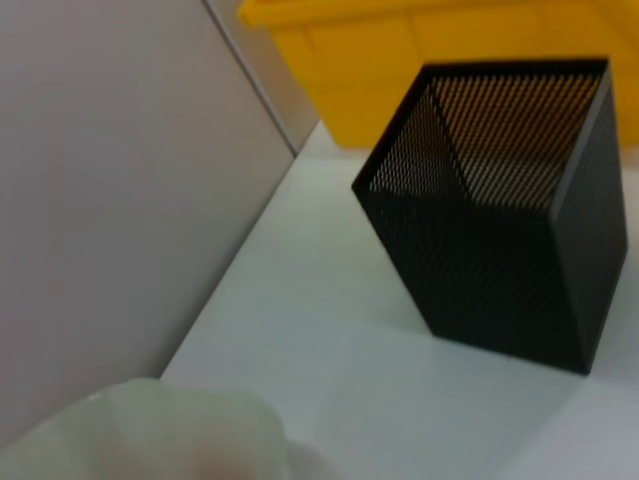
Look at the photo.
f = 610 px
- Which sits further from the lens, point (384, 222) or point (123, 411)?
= point (123, 411)
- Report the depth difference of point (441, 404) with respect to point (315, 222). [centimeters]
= -10.6
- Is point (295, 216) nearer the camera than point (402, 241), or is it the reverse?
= point (402, 241)
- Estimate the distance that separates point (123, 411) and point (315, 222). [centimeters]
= 16.0
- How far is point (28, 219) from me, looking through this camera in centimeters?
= 27.8
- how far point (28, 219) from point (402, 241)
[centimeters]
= 16.9
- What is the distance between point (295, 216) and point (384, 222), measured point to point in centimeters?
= 16.4
